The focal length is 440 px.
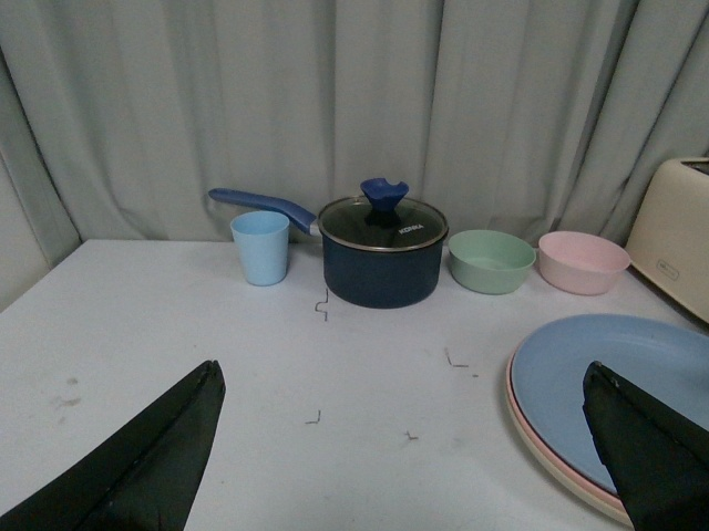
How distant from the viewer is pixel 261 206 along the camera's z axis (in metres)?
0.636

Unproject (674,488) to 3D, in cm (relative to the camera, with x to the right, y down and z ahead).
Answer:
(5.5, 3.7, 7.5)

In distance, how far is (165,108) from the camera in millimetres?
582

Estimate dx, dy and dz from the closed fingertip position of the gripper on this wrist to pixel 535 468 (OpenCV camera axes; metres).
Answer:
(0.144, 0.144, 0.267)

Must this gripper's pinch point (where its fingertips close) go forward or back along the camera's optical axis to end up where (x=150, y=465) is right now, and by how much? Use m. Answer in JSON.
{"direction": "back", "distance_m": 0.031}

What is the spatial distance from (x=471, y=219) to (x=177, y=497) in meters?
0.656

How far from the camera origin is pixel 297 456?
381mm

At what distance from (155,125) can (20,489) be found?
445mm

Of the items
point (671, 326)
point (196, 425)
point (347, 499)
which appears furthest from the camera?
point (671, 326)

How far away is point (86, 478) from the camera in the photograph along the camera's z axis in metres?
0.065

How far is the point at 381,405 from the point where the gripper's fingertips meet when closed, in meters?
0.348

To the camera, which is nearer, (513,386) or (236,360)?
(513,386)

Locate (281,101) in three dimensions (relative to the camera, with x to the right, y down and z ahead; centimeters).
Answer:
(-9.5, -22.6, 58.2)

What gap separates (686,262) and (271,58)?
592 mm

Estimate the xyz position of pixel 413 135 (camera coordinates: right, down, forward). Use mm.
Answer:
(82, -188, 607)

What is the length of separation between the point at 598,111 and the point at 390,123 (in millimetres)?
290

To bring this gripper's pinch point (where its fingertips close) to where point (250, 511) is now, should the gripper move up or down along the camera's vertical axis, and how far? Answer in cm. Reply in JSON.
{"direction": "down", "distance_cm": 16.2}

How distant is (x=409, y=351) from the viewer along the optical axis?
505mm

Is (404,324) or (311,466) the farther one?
(404,324)

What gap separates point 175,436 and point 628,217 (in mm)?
763

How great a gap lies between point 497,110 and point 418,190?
0.504 feet

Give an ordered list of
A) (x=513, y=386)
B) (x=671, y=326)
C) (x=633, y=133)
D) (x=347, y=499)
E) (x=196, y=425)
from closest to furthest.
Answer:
(x=196, y=425) → (x=347, y=499) → (x=513, y=386) → (x=671, y=326) → (x=633, y=133)

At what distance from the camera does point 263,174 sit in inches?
25.26

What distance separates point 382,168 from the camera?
63.6cm

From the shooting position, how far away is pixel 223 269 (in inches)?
26.20

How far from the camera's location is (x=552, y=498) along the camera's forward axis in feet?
1.135

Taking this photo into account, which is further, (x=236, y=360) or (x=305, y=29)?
(x=305, y=29)
